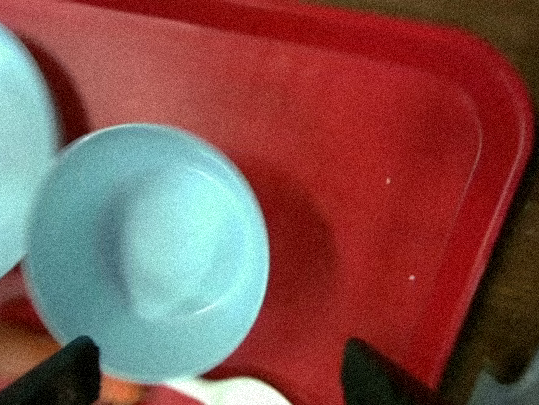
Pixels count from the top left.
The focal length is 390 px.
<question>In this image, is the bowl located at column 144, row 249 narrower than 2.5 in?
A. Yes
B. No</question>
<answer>B. No</answer>
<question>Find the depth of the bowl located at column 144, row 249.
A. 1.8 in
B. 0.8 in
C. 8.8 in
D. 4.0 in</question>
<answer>C. 8.8 in</answer>
